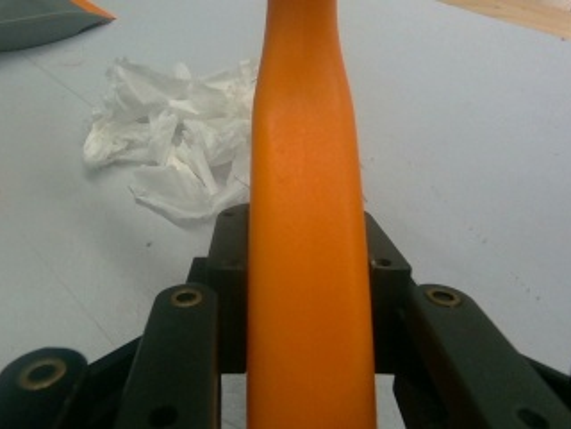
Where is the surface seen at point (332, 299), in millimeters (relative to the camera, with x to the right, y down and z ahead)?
(8, 15, 71)

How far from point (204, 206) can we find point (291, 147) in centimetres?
14.1

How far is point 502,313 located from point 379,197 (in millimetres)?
83

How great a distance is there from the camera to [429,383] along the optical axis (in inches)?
2.58

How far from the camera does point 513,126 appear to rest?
26.5 centimetres

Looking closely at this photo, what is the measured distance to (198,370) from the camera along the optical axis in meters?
0.054

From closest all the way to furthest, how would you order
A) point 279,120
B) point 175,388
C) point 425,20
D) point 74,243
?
point 175,388 → point 279,120 → point 74,243 → point 425,20

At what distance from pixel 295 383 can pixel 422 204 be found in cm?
17.8

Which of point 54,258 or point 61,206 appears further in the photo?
point 61,206

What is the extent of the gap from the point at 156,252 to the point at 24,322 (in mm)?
70

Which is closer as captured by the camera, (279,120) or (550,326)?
(279,120)

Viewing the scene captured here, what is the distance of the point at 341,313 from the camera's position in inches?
2.75

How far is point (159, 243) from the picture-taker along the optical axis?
0.205 meters

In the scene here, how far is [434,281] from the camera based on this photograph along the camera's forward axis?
0.195 m

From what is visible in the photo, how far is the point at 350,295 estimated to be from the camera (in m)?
0.071

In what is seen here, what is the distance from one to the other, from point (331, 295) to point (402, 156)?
0.194 metres

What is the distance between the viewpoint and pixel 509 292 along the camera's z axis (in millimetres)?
192

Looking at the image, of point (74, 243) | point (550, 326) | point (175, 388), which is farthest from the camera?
point (74, 243)

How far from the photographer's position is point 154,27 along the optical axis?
34.3cm

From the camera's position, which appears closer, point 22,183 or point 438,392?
point 438,392

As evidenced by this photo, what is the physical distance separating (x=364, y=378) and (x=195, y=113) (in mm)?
207

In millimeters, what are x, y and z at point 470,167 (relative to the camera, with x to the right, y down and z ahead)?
(111, -29, 242)

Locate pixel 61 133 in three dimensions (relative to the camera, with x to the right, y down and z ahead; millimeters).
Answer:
(-156, -57, 258)
